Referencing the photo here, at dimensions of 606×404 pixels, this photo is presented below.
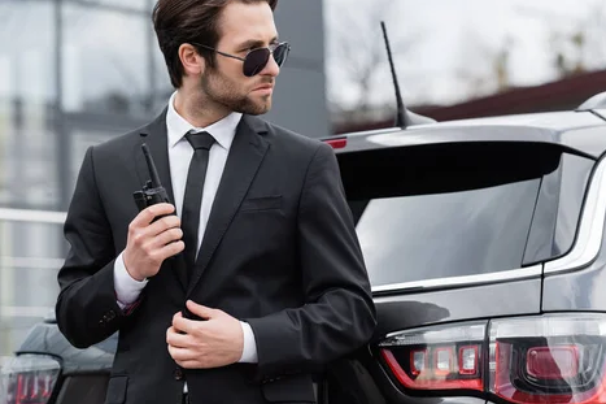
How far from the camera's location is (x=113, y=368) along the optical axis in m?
4.33

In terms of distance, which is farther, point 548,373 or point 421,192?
point 421,192

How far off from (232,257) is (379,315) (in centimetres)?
47

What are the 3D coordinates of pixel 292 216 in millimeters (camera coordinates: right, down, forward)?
(-21, 29, 4213)

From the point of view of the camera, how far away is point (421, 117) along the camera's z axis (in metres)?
5.82

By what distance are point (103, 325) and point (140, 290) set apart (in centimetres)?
13

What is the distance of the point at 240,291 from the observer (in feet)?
13.7

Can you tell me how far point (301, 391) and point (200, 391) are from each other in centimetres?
22

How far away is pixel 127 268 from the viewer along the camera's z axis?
4.10 m

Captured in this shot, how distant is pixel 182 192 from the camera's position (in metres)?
4.29

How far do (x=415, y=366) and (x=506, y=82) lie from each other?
48101mm

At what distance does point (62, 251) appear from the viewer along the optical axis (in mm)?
18492

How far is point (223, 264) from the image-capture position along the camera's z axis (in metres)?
4.14

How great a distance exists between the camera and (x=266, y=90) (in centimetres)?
429

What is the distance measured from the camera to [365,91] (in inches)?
2066

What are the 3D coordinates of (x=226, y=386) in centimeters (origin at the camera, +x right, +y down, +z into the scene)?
(-15, 37, 409)

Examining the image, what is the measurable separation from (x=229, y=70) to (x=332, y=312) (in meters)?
0.58

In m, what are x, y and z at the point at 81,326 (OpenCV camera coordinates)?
(-0.46, 0.26, 4.30)

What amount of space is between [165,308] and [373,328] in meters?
0.43
